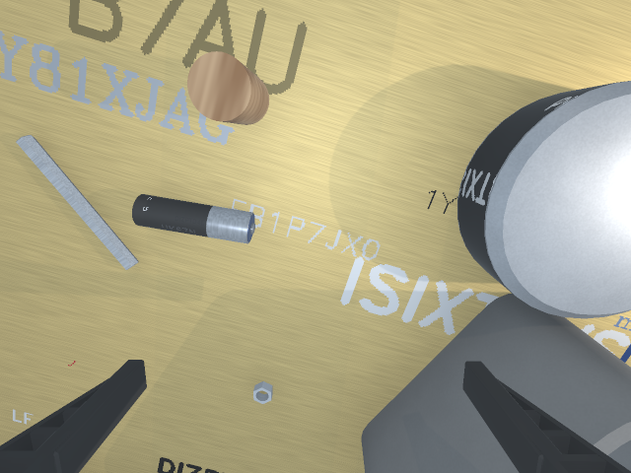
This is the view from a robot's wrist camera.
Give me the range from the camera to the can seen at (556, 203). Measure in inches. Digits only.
4.3
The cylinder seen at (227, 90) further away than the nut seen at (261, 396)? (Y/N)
N
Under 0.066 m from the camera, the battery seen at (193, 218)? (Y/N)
N
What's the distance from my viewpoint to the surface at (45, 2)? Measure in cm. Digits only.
12.8
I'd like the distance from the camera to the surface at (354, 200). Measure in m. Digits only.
0.147
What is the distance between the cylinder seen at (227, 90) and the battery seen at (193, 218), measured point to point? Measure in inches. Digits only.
2.2
